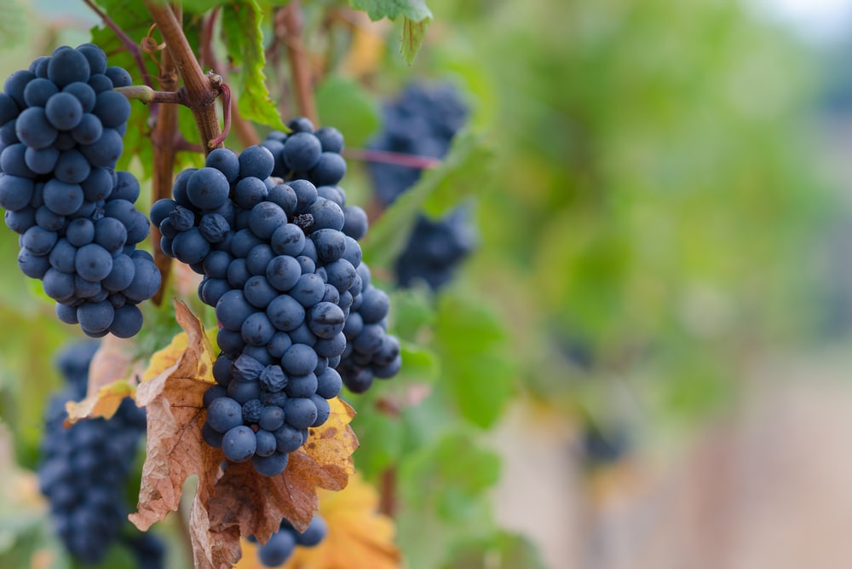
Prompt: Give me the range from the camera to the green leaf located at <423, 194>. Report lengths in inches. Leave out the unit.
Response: 24.7

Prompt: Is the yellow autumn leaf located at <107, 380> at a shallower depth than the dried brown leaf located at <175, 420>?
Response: No

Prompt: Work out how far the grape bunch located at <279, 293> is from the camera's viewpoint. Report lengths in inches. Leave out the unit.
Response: 17.5

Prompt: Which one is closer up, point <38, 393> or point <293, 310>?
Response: point <293, 310>

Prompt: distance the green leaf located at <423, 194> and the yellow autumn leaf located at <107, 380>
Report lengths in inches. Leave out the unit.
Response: 7.5

